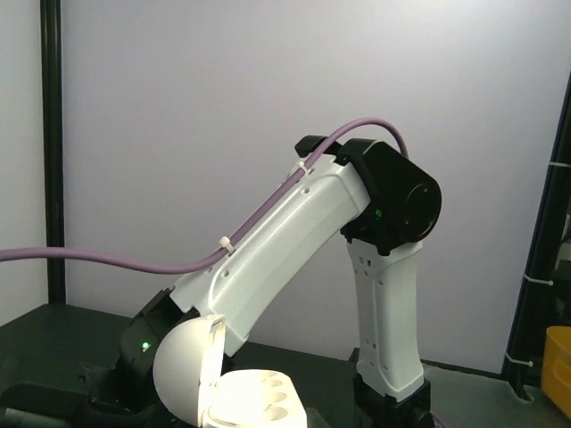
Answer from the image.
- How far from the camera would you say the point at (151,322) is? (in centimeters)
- Around 28.8 cm
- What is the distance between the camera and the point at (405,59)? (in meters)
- Around 0.720 m
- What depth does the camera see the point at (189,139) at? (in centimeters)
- Around 81.7 cm
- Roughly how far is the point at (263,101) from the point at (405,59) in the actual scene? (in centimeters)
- Around 27.2 cm
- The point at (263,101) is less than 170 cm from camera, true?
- Yep
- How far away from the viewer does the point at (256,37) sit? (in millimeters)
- Around 756 mm
